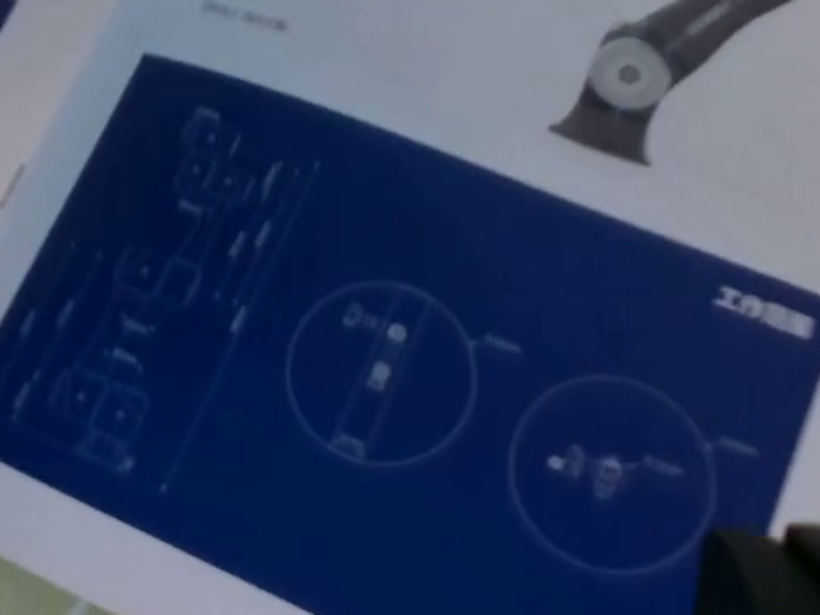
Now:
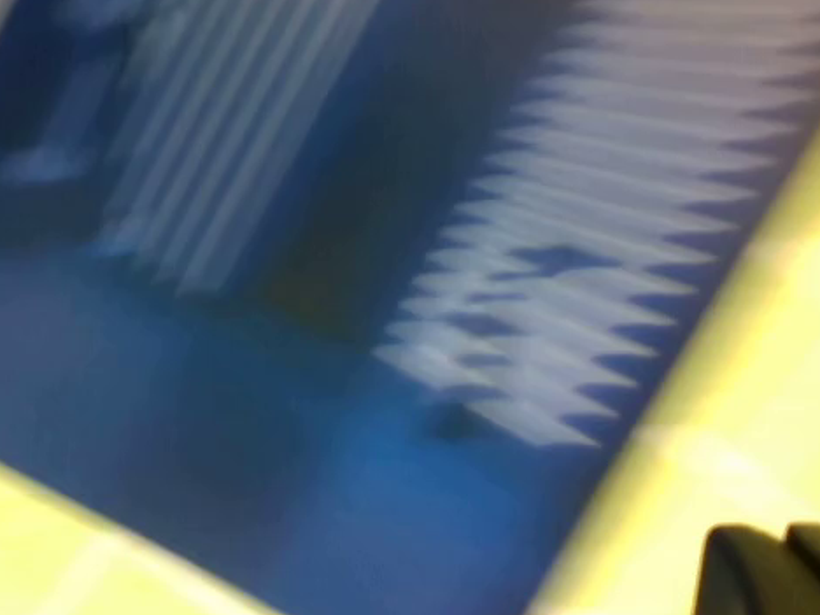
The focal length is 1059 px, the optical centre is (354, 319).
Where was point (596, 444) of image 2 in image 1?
hidden
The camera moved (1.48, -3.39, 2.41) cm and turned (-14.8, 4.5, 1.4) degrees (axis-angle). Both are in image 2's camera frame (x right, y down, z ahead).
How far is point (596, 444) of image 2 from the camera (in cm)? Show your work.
Match in image 1: hidden, so can't triangulate
Depth by eye ≈ 22.0 cm
